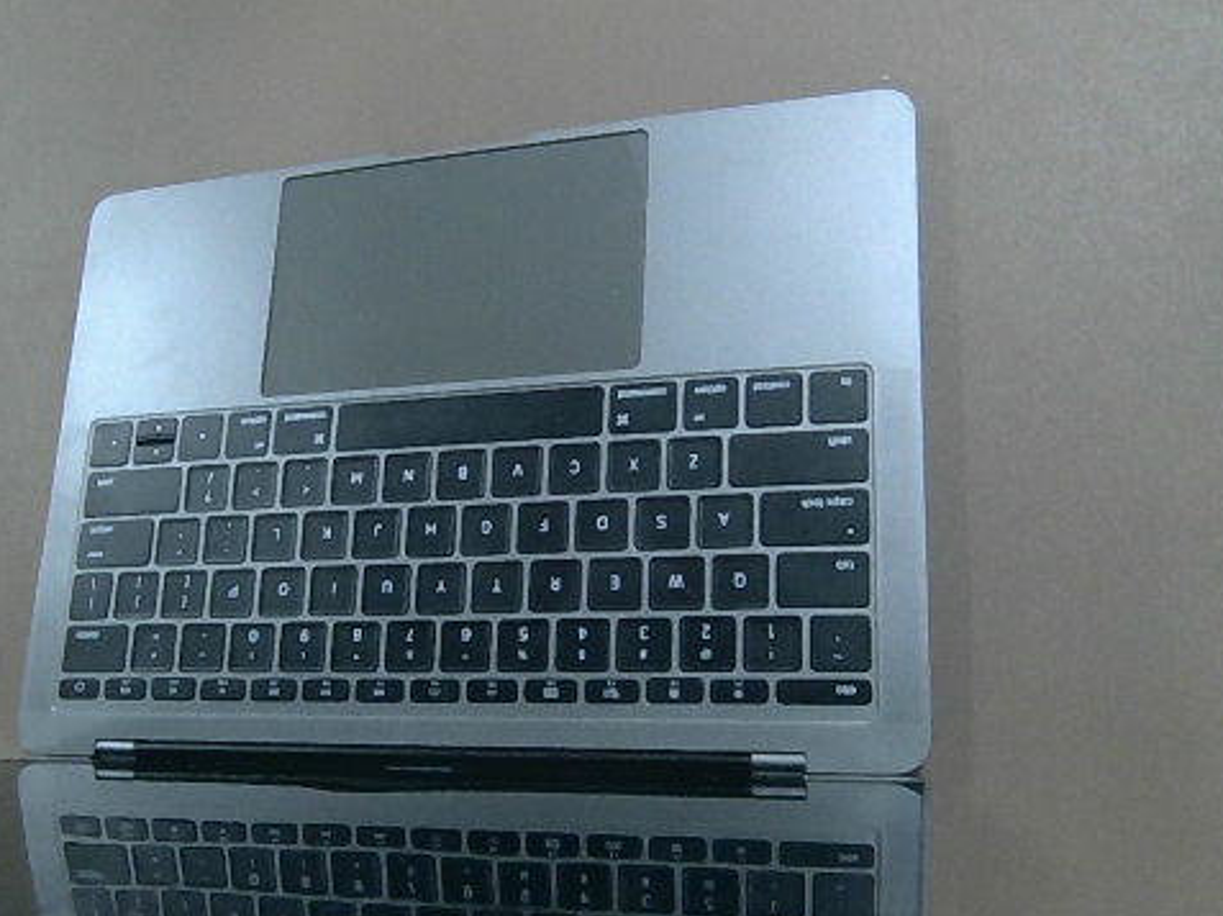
From the image, the width of the keyboard located at column 647, row 540 is estimated at 101 millimeters.
